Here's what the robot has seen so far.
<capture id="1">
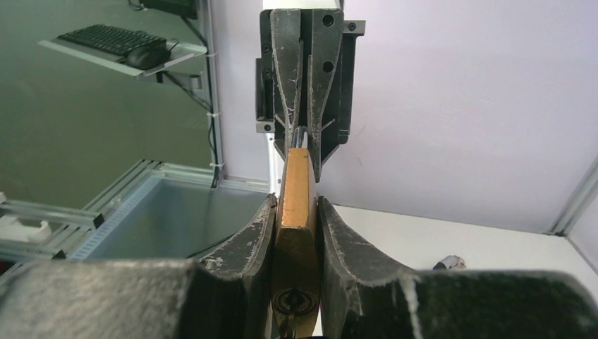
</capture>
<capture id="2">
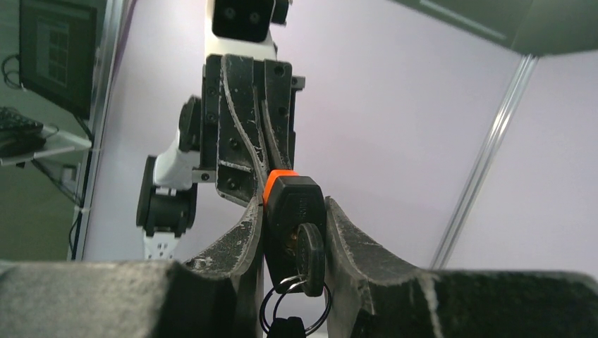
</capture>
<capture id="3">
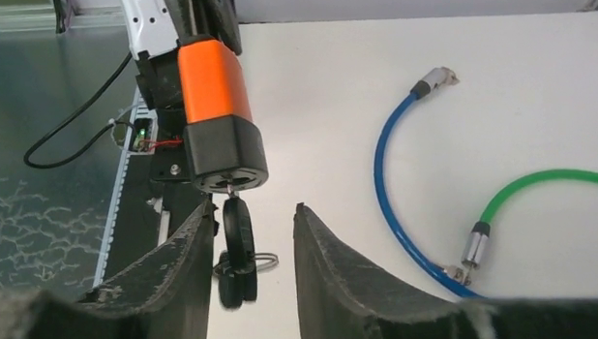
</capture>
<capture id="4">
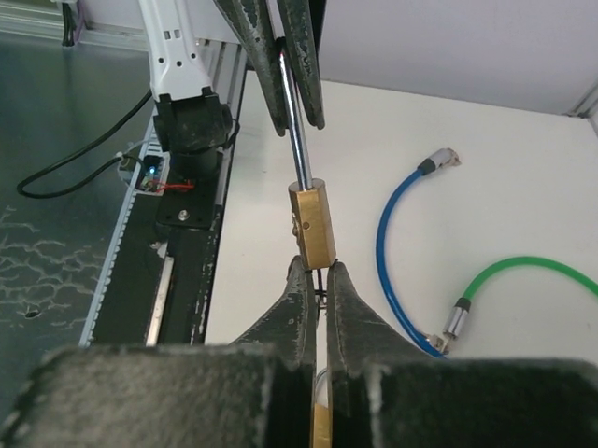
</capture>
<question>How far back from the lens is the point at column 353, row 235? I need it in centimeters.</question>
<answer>About 57.6 centimeters</answer>
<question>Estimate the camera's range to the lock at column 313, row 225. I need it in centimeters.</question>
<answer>About 12.7 centimeters</answer>
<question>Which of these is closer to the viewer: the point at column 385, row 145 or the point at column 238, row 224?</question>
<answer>The point at column 238, row 224</answer>
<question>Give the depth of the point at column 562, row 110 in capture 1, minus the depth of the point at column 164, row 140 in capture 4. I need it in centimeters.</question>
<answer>23.1 centimeters</answer>
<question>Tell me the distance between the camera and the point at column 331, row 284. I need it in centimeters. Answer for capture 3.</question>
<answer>About 8.2 centimeters</answer>
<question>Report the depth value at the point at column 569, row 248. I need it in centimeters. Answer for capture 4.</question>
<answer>About 61.1 centimeters</answer>
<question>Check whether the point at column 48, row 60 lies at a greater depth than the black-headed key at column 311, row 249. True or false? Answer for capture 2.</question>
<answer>True</answer>
